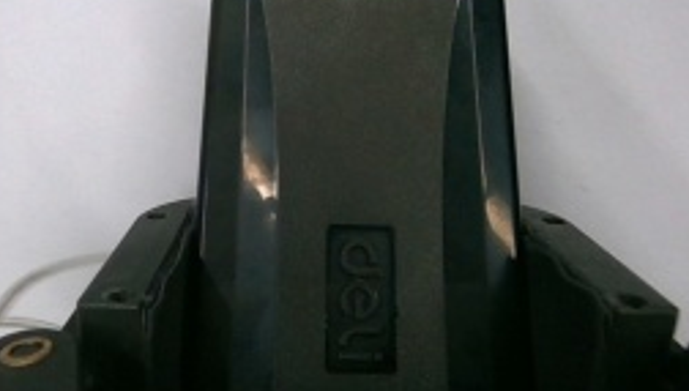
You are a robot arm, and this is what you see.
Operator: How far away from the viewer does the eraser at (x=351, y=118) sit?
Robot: About 8.1 cm from the camera.
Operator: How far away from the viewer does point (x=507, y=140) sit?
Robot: About 8.3 cm from the camera.
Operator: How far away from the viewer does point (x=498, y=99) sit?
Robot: About 8.4 cm from the camera.
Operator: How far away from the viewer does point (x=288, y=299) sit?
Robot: About 7.4 cm from the camera.
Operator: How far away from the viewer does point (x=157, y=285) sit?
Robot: About 6.5 cm from the camera.
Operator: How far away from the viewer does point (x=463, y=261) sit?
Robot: About 7.8 cm from the camera.
